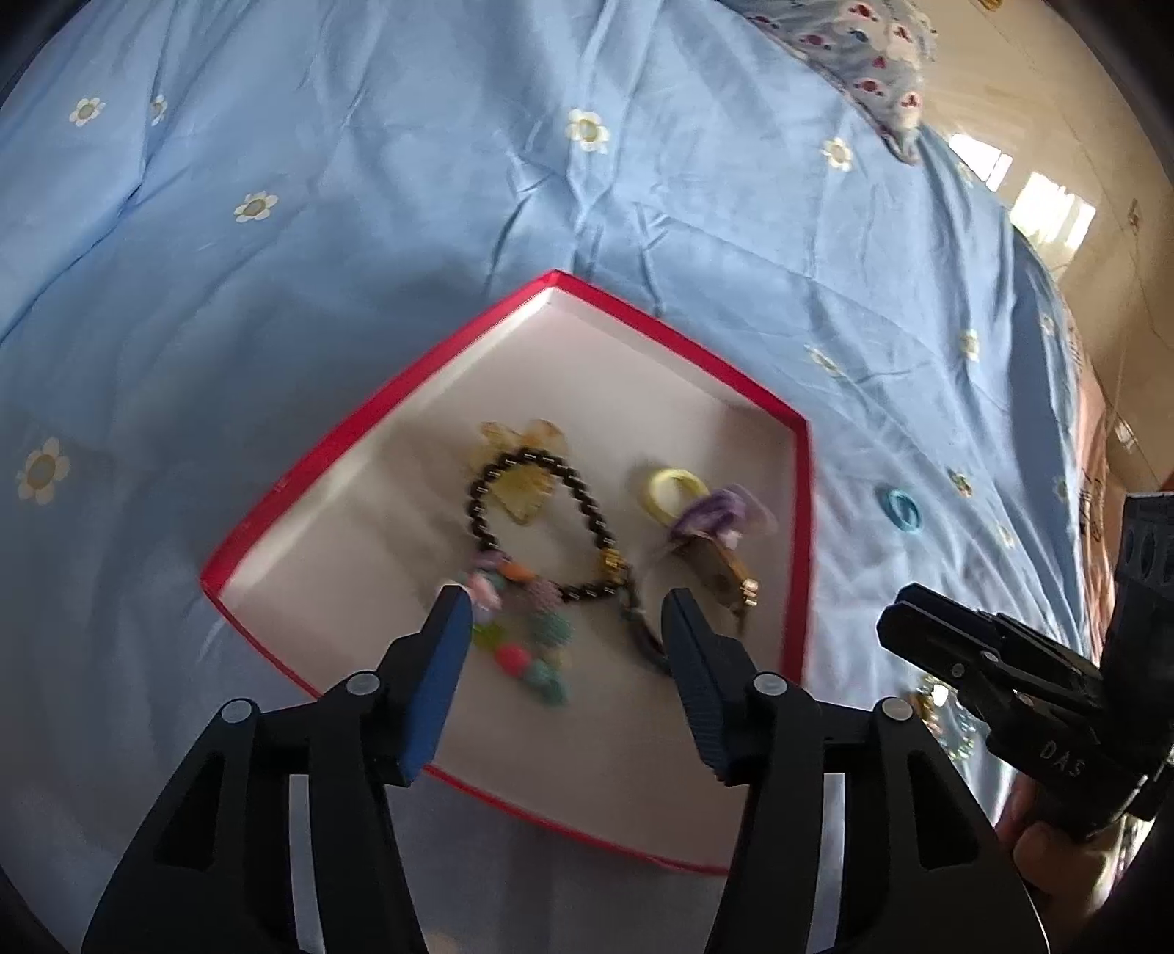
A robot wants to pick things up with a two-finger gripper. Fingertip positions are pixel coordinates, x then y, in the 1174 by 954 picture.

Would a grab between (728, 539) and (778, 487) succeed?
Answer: No

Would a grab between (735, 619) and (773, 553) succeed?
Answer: No

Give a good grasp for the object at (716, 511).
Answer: [[690, 599], [759, 531]]

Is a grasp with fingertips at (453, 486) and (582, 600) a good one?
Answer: Yes

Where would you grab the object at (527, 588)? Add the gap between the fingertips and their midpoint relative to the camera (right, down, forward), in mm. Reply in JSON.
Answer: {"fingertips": [[451, 483], [614, 513]], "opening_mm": 71, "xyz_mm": [-13, 7, 191]}

